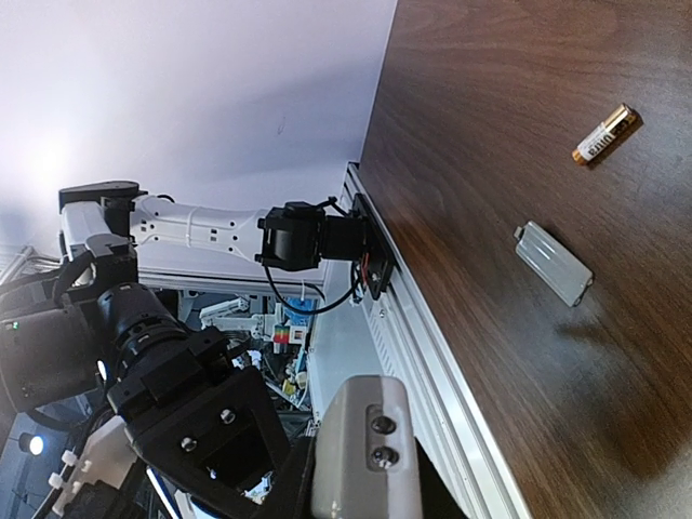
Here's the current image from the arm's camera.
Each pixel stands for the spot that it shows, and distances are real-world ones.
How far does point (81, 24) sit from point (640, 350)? 80.9cm
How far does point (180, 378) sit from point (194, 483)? 4.8cm
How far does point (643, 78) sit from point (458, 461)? 29.5cm
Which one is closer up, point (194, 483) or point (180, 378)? Point (194, 483)
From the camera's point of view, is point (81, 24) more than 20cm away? Yes
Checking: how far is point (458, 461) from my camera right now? 26.1cm
